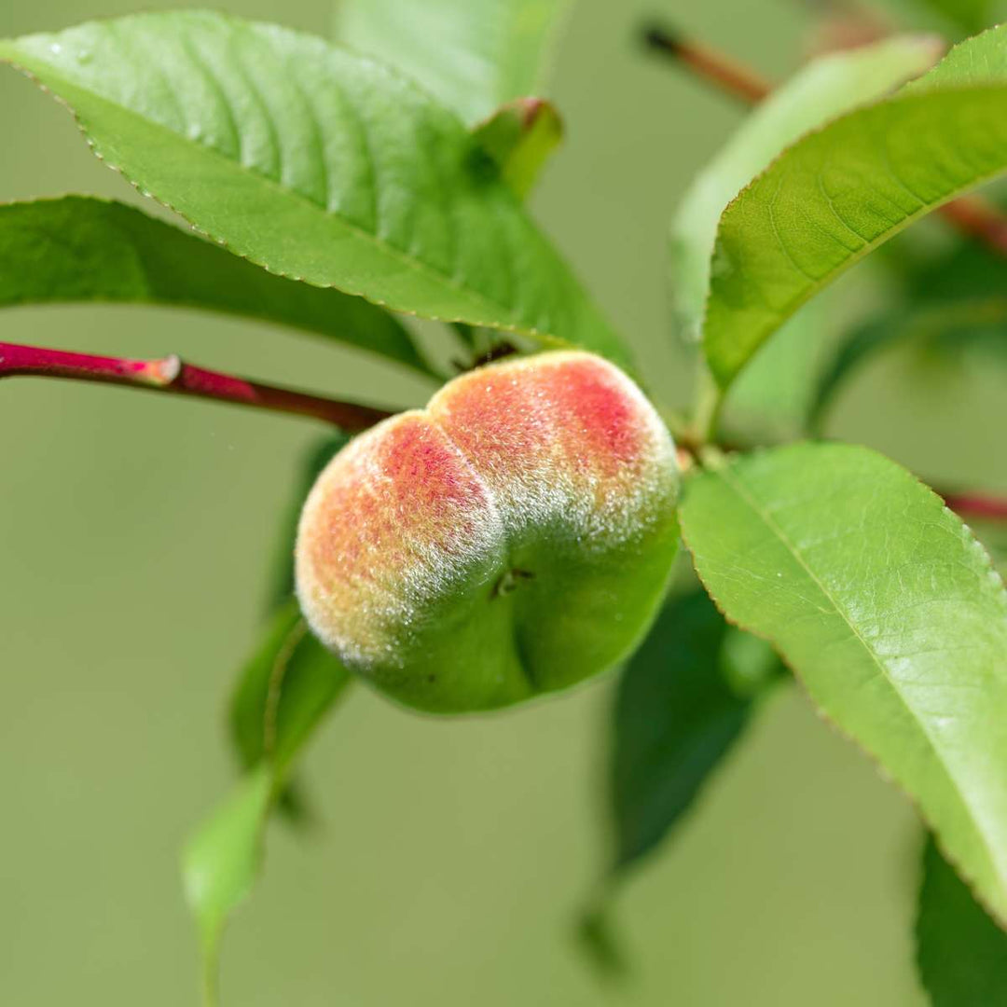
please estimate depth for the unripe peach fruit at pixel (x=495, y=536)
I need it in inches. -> 6.6 inches.
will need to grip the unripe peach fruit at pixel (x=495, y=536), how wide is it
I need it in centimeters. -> 4.1 centimeters.
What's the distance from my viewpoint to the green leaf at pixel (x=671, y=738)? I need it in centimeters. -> 24.2 centimeters.
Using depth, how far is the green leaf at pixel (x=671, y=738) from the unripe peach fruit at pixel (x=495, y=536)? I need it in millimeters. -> 84 millimeters.
